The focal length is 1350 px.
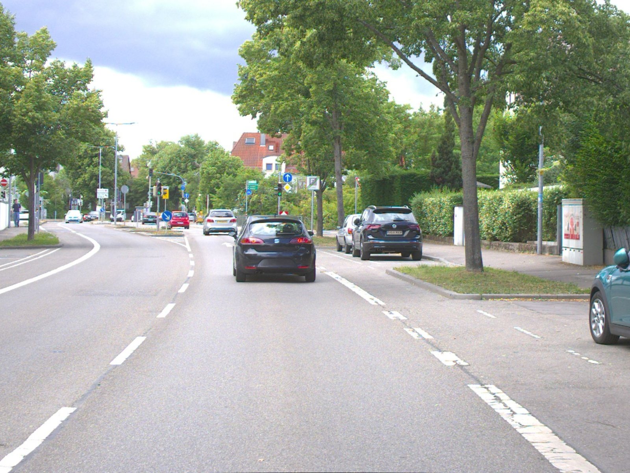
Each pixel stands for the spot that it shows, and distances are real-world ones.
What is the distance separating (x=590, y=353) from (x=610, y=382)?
8.01ft

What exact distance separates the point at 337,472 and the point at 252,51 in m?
45.5

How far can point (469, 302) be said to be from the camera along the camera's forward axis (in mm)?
22514

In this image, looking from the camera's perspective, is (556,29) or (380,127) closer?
(556,29)

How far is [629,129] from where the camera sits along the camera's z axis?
91.6ft

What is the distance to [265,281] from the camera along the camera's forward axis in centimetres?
2868

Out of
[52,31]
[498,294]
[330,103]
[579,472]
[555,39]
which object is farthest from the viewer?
[52,31]

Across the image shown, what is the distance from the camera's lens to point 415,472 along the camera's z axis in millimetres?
7975

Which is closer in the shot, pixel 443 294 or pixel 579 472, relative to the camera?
pixel 579 472

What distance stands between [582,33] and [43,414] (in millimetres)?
17088

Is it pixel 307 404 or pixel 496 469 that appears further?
pixel 307 404

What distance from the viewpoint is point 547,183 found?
153ft

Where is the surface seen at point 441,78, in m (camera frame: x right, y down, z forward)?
(2.63, -3.25, 27.90)

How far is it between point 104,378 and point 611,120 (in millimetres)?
16448

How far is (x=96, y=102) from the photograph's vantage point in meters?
53.3

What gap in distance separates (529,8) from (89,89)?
34.2 m

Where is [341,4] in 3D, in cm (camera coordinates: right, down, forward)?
(51, -440, 2574)

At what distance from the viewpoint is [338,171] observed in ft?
203

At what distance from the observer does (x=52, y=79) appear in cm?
5241

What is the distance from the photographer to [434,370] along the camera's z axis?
42.7 ft

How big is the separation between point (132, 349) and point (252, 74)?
37365 millimetres

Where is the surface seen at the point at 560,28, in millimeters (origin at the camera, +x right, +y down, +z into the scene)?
(4473, -3745, 24511)

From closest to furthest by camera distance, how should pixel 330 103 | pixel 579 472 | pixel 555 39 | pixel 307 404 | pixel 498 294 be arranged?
pixel 579 472 < pixel 307 404 < pixel 498 294 < pixel 555 39 < pixel 330 103
